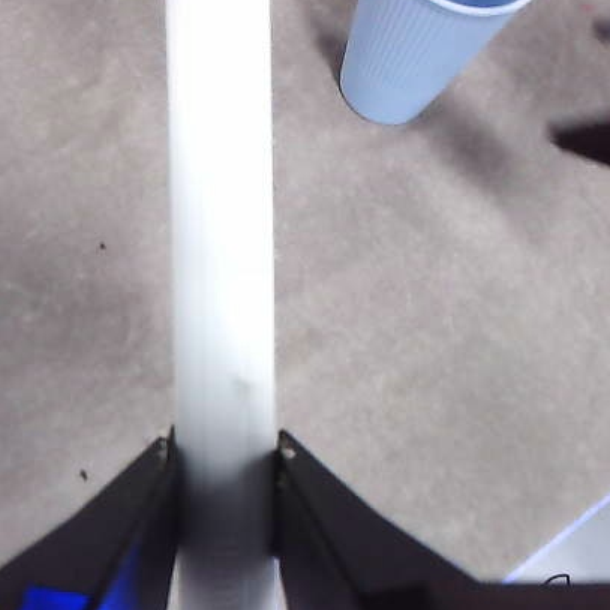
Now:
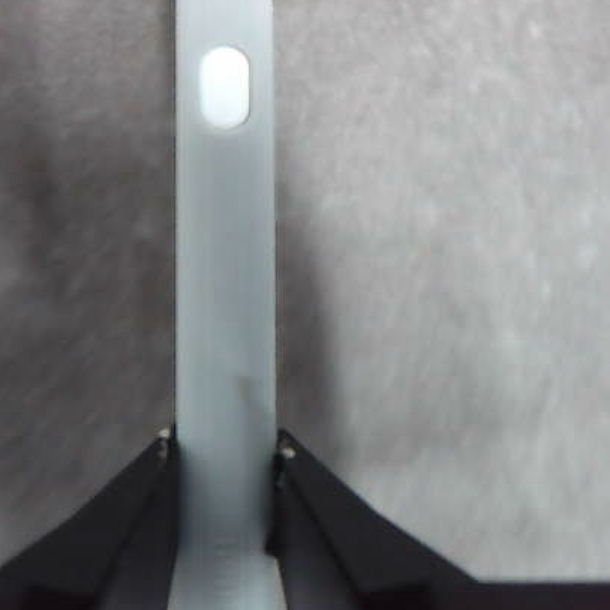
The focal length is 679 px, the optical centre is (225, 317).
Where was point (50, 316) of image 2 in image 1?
[50, 329]
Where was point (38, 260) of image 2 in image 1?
[34, 306]
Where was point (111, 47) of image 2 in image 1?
[27, 193]
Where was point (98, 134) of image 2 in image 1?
[38, 237]
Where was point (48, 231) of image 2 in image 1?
[33, 291]
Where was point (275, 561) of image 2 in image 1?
moved
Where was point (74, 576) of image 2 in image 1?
on the gripper
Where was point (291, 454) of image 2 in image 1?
on the gripper
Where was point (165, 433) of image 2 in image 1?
on the gripper
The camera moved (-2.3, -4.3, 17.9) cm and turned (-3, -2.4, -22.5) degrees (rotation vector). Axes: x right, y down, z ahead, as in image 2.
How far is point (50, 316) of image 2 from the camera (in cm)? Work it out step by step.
Same point in image 1: (50, 329)
Lens distortion: small
Without the rotation = (50, 329) rotated by (3, 2.4, 22.5) degrees = (94, 232)
Shift in y = 232 − 316 = -84 px
Pixels from centre = 232 − 317 = -85 px
Depth = (focal length × move down − pixels from centre × move ahead) / shift = (679 × (-4.3) − (-85) × 17.9) / (-84) = (-2919.7 − (-1521.5)) / (-84) = -1398.2 / (-84) = 16.6 cm
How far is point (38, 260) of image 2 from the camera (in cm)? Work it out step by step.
Same point in image 1: (34, 306)
Lens distortion: small
Without the rotation = (34, 306) rotated by (3, 2.4, 22.5) degrees = (88, 205)
Shift in y = 205 − 260 = -55 px
Pixels from centre = 205 − 317 = -112 px
Depth = (focal length × move down − pixels from centre × move ahead) / shift = (679 × (-4.3) − (-112) × 17.9) / (-55) = (-2919.7 − (-2004.8)) / (-55) = -914.9 / (-55) = 16.6 cm
